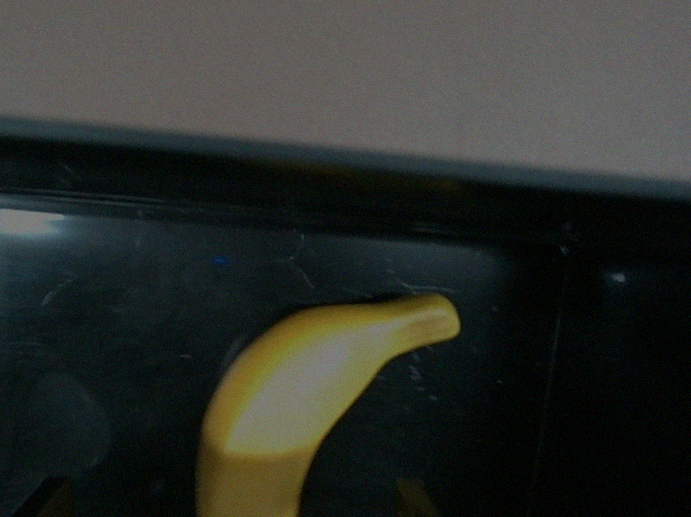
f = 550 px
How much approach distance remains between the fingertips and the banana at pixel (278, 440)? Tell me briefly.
About 1.1 centimetres.
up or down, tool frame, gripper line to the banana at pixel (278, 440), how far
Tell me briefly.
Roughly 1.8 centimetres up.
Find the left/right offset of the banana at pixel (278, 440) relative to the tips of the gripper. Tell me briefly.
Close to 1.4 centimetres to the right.
